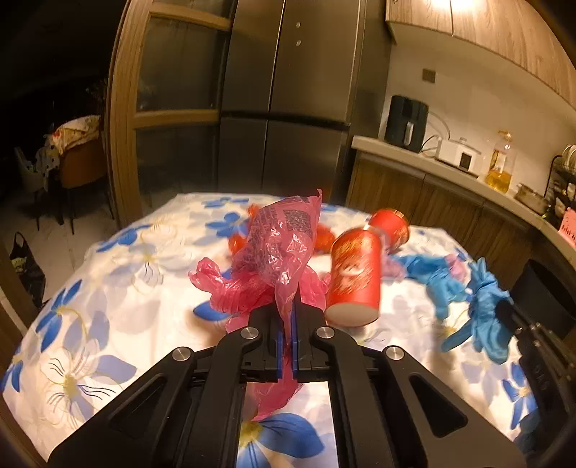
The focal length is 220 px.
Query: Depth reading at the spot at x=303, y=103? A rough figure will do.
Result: 79 cm
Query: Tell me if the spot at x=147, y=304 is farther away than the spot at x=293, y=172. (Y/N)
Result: N
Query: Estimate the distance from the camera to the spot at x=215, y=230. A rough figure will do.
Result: 33 cm
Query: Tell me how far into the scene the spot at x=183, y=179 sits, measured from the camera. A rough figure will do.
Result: 116 cm
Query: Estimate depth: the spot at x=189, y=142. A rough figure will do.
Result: 107 cm
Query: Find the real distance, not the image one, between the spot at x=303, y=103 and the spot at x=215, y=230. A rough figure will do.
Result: 72 cm
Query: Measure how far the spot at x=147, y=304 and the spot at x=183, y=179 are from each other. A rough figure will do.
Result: 115 cm
